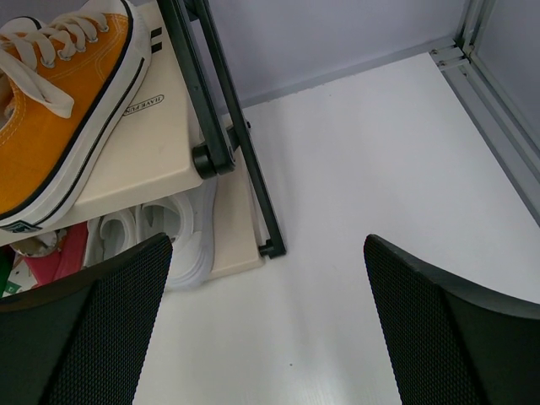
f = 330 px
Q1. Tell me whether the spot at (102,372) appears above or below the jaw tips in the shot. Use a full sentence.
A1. The spot at (102,372) appears below the jaw tips in the shot.

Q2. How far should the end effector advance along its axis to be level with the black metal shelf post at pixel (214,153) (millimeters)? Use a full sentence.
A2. The gripper's remaining advance to be level with the black metal shelf post at pixel (214,153) is 101 millimeters.

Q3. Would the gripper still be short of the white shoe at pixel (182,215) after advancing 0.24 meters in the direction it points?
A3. No

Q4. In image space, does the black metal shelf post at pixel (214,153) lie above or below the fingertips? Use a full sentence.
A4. The black metal shelf post at pixel (214,153) appears above the fingertips in the camera image.

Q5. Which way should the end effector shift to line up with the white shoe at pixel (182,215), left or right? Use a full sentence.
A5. In the photo, the white shoe at pixel (182,215) is found to the left of the gripper.

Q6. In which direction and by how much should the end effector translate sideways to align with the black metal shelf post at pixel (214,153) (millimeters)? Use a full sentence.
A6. To be in line with the black metal shelf post at pixel (214,153), the fingertips should slide 39 millimeters to the left.

